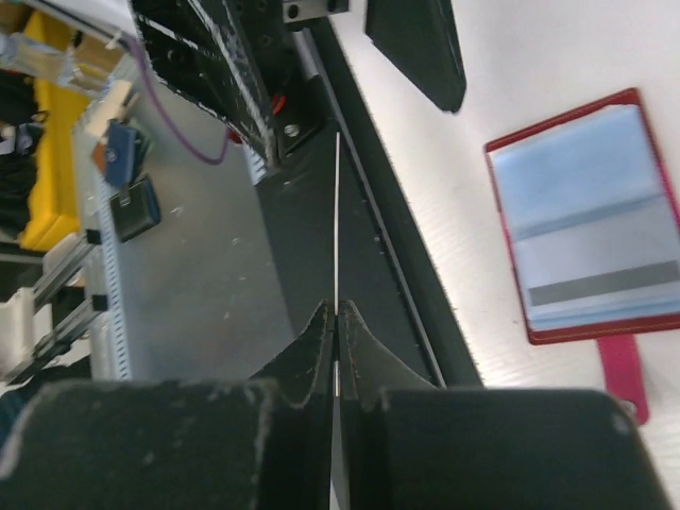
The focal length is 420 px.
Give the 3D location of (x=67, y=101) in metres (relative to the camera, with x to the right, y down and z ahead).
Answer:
(-1.465, -0.851, 2.196)

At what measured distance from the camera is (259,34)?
183 millimetres

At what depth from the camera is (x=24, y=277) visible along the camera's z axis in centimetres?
233.1

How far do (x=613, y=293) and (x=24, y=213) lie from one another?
104.39 inches

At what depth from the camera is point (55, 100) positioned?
214.9cm

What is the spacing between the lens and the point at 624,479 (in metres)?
0.029

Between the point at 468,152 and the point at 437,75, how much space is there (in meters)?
0.194

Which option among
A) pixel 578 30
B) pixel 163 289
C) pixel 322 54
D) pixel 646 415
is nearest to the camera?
pixel 646 415

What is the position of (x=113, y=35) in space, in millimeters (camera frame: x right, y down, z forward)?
(-371, -366, 667)

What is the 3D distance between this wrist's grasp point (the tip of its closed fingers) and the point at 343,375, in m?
0.067

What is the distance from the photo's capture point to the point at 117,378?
632mm

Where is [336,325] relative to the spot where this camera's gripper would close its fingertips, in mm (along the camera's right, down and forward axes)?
(0, 1, -33)

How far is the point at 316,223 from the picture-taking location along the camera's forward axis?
0.423 meters

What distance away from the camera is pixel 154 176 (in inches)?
24.98

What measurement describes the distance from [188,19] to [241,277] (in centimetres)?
35.7

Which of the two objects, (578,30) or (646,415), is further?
(578,30)

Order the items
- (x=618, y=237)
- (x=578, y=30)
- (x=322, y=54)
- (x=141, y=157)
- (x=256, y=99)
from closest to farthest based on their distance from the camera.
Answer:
(x=256, y=99) → (x=618, y=237) → (x=578, y=30) → (x=322, y=54) → (x=141, y=157)

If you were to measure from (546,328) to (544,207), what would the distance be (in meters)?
0.085

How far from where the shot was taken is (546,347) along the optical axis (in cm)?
28.8

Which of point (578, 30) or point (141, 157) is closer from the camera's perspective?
point (578, 30)

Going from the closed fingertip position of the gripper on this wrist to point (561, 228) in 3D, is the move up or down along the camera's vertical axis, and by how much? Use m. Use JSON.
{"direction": "up", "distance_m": 0.039}

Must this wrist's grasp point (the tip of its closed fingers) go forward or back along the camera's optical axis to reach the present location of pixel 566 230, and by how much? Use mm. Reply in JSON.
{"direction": "forward", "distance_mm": 131}

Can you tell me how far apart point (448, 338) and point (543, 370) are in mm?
72

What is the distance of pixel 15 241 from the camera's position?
2212 mm

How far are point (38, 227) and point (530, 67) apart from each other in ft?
7.873

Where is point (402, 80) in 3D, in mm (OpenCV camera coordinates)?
(57, -169, 386)

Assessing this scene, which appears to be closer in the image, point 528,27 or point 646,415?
point 646,415
